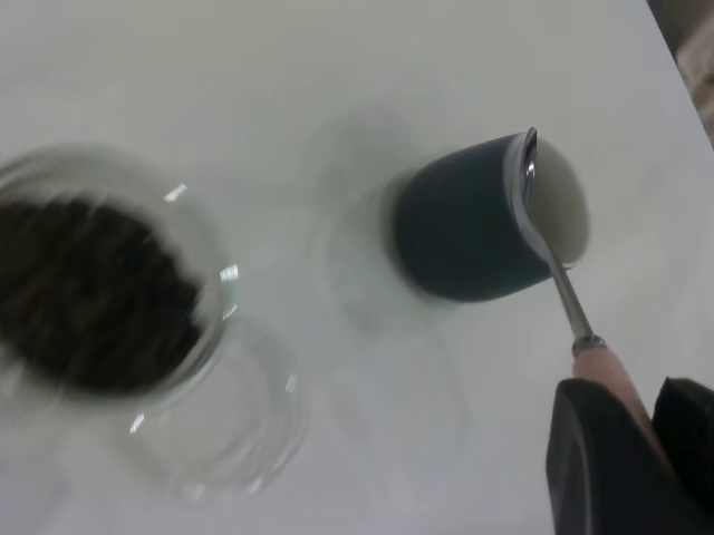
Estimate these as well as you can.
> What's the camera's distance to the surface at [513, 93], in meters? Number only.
0.574
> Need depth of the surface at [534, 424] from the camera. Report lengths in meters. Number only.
0.482
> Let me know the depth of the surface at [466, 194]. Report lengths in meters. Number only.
0.374
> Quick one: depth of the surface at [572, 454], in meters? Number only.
0.105
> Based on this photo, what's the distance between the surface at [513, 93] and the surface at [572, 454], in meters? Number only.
0.510
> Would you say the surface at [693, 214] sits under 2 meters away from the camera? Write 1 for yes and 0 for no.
1
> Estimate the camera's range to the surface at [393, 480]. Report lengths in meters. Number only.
0.384
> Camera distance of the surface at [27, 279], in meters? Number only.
0.211
